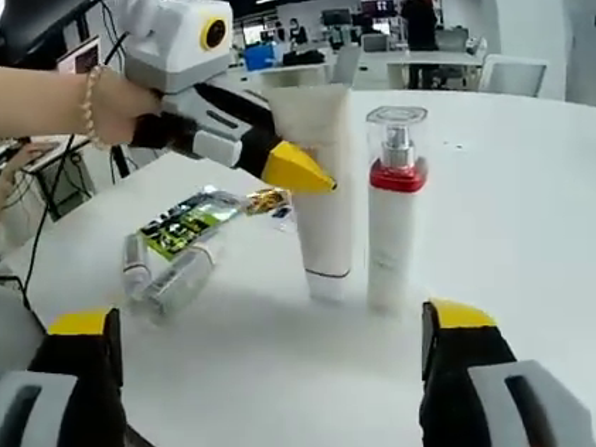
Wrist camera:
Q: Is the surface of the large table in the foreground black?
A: No, the surface of the table is white.
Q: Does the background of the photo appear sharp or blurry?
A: The background appears somewhat blurry.
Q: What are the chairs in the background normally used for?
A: Sitting on
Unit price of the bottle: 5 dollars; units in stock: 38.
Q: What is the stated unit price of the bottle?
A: The stated unit price of the bottle is 5 dollars.
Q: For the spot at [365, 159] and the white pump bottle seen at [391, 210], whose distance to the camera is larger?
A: spot at [365, 159]
